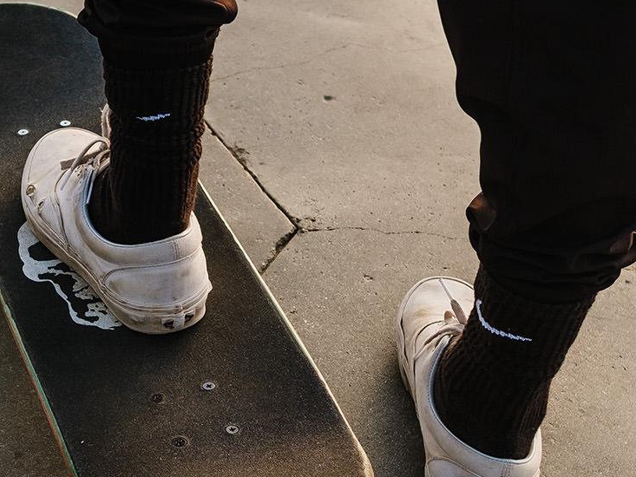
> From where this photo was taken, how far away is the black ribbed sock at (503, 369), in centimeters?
95.3
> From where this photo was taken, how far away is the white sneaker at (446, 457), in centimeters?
101.5
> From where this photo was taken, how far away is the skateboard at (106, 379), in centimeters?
103.6
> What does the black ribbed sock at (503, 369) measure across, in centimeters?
8.8
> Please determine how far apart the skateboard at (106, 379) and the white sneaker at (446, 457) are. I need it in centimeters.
29.5
